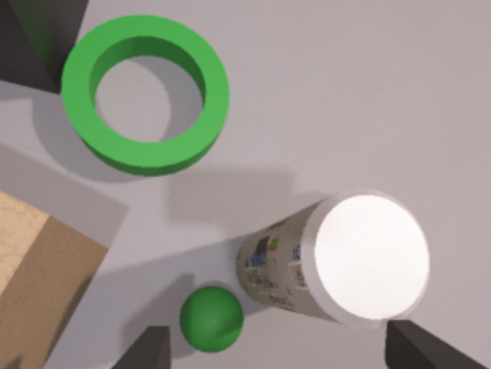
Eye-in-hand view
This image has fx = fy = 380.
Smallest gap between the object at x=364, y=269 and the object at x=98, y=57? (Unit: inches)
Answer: 2.5
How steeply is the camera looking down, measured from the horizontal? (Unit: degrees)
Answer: 71
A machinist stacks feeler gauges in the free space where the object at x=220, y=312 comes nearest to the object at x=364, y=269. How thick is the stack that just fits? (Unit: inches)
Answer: 0.3
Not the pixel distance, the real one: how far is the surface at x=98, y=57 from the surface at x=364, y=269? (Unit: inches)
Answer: 8.4
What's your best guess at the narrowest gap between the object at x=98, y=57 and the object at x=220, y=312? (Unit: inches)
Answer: 3.2
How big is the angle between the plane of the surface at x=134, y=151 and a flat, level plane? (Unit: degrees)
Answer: 0
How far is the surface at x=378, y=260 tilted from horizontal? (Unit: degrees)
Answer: 0
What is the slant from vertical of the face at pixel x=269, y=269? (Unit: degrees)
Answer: 0
